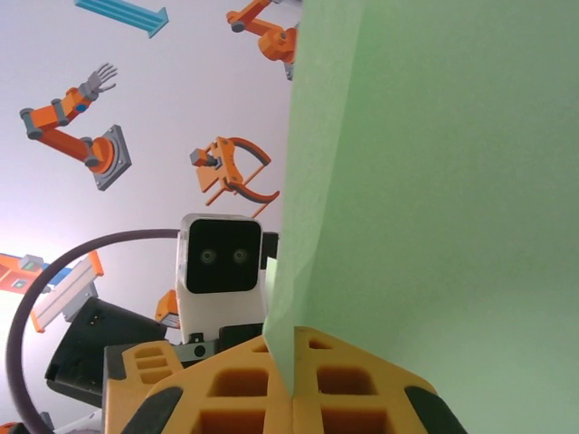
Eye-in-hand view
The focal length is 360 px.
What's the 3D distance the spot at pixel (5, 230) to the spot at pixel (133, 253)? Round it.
Roughly 22 centimetres.
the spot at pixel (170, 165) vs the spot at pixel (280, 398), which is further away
The spot at pixel (170, 165).
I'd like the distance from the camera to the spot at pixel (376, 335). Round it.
Close to 14 centimetres.
